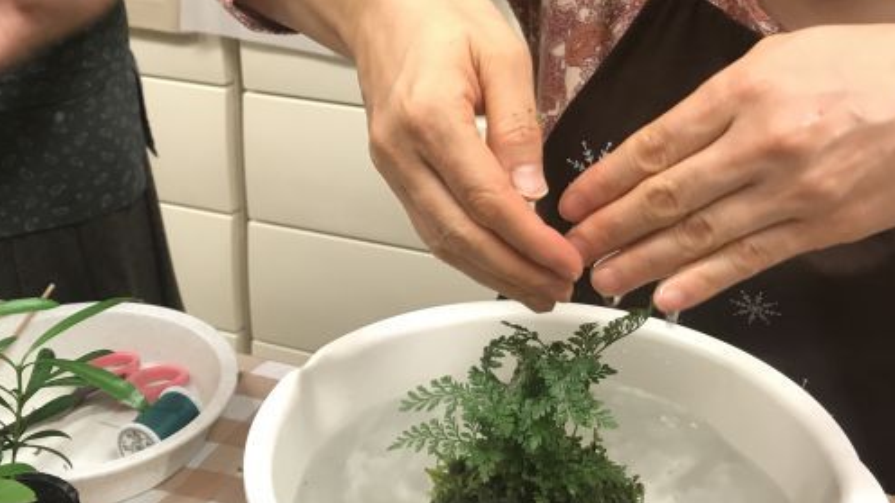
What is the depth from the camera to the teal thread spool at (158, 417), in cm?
80.1
